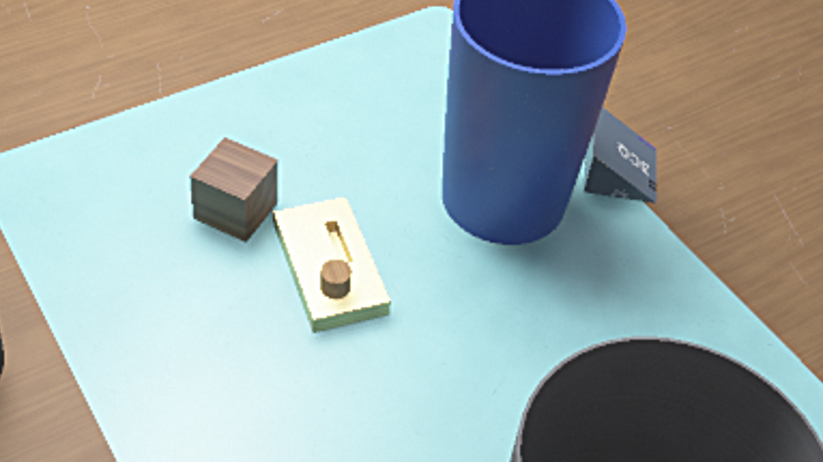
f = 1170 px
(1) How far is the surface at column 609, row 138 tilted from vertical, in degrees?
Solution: 54
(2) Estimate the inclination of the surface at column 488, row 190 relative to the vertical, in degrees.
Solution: 4
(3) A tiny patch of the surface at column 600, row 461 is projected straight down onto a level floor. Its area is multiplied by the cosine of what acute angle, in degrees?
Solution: 88
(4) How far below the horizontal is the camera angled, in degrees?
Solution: 49
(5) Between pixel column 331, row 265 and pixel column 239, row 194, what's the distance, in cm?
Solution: 7.2
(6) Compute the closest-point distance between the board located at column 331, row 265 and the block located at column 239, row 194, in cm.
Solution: 0.7
